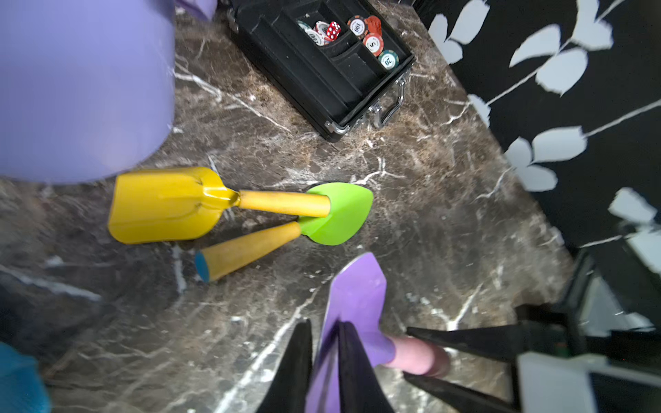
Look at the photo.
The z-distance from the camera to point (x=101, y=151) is 177mm.
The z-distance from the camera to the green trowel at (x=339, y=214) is 289mm.
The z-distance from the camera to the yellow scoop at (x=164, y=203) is 200mm.
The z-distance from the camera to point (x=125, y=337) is 176mm.
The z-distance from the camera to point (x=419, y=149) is 420mm.
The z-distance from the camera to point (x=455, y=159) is 461mm.
